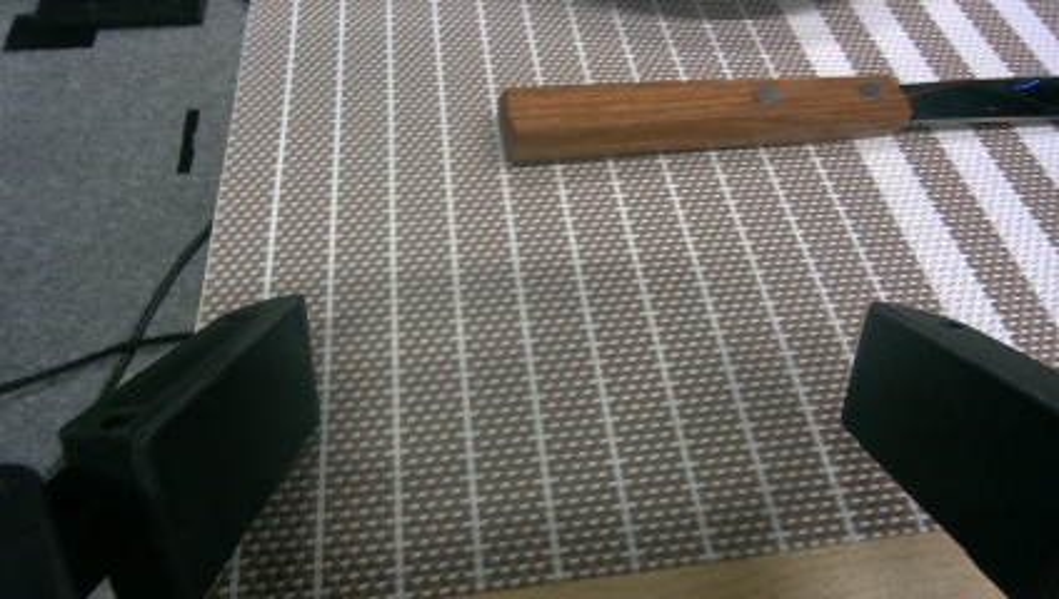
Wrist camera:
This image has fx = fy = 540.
<question>For a two-finger grasp, how wide is the brown handle? Give it in mm.</question>
<answer>15 millimetres</answer>
